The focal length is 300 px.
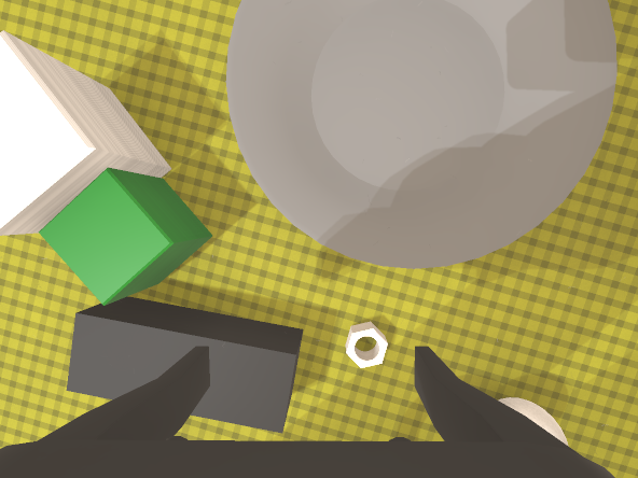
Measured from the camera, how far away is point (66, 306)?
0.567 feet

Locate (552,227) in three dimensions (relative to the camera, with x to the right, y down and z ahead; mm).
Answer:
(123, -6, 154)

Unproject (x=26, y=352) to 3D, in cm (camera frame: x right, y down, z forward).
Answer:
(-16.9, 6.6, 17.7)

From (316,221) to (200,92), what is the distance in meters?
0.095

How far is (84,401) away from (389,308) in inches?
7.25

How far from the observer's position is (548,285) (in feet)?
0.513

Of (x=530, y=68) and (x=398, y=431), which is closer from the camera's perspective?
(x=530, y=68)

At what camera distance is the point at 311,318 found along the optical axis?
16.5 centimetres

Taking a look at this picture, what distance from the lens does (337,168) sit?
15.2 centimetres

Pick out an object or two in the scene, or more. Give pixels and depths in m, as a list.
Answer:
- block (168, 332): 0.139 m
- plate (420, 104): 0.148 m
- cube (124, 234): 0.124 m
- nut (370, 354): 0.160 m

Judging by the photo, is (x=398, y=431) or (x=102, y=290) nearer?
(x=102, y=290)

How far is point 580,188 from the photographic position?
0.151 metres

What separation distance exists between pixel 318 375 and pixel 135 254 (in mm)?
112

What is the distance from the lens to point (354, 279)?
0.531 ft

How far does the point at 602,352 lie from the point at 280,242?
18.3 cm

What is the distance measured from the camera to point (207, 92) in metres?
0.157

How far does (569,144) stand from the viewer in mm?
132
